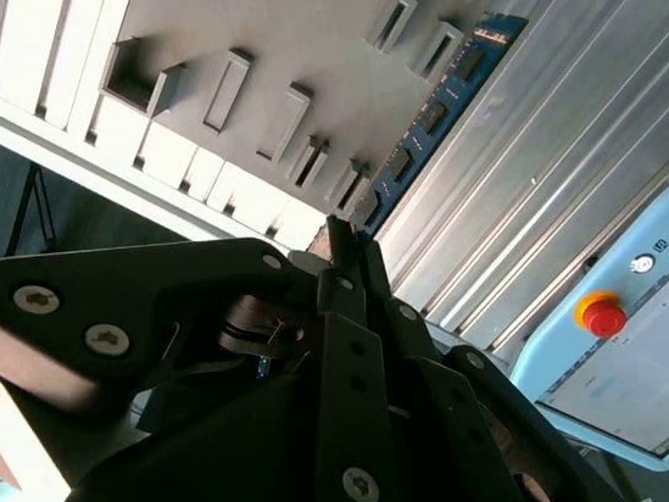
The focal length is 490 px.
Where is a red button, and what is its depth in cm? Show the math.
Location: (605, 317)
Edge pixels: (590, 332), (617, 305)
Size in pixels = √((617 − 590)² + (332 − 305)²) = 38 px
Physical size ≈ 2.8 cm
Depth = focal length × physical size ÷ size in pixels = 490 × 2.8 ÷ 38 = 36.1 cm
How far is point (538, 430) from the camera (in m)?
0.107
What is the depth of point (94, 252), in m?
0.091
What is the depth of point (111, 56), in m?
0.302
